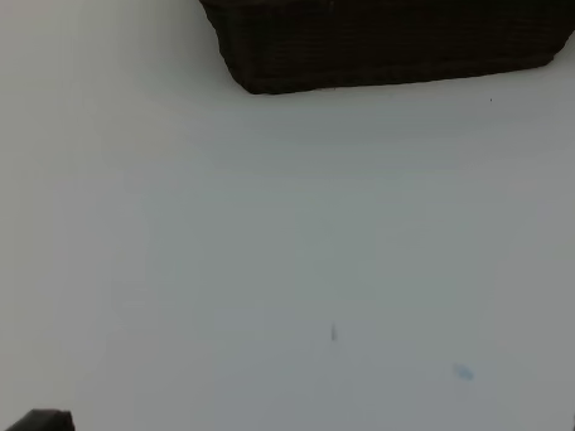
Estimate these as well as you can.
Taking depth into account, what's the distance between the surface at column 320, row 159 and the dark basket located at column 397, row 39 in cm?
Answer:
9.3 cm or so.
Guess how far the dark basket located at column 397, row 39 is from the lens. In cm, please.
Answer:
50.4 cm or so.
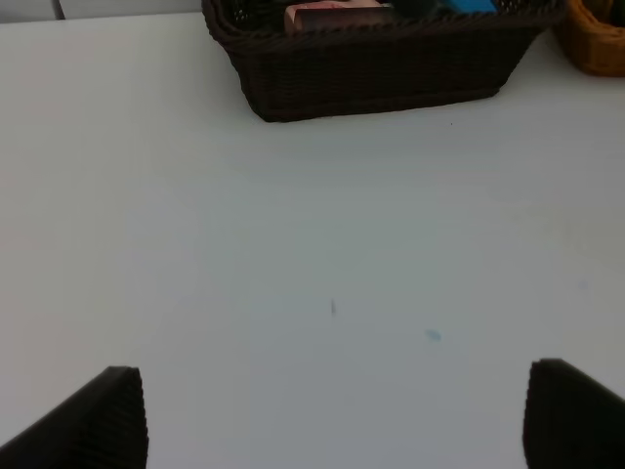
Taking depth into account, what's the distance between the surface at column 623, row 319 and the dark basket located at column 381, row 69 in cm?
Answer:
26.3 cm or so.
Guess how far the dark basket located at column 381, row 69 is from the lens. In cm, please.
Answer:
49.4 cm or so.
